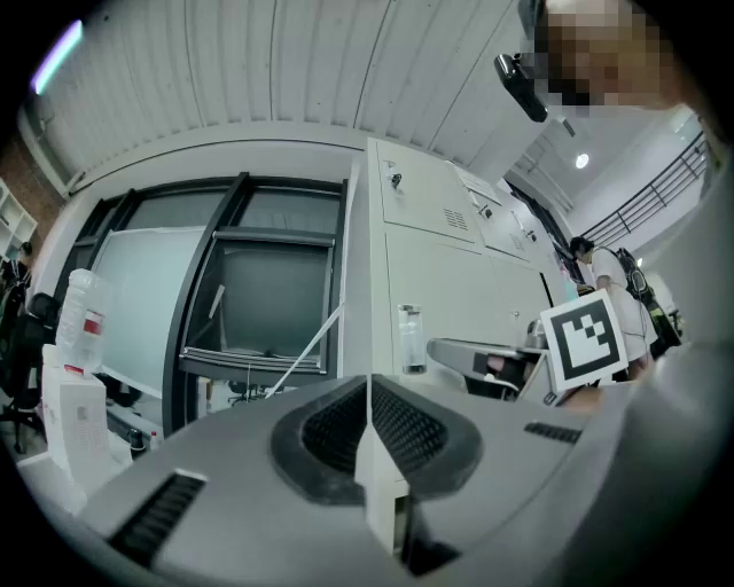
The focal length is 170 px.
Operator: Quick one: depth of the spot at pixel [395, 192]? No need to be exact. Tell me briefly.
Robot: Roughly 39cm.
Operator: Checking: how far is the spot at pixel [398, 405] from my camera right now? No need to be exact. Tell me briefly.
Robot: Around 8cm.
Operator: From where this photo was taken, how far away is the spot at pixel [229, 184]? No need to be exact. Answer in a sentence.
Robot: The spot at pixel [229, 184] sits about 120cm away.
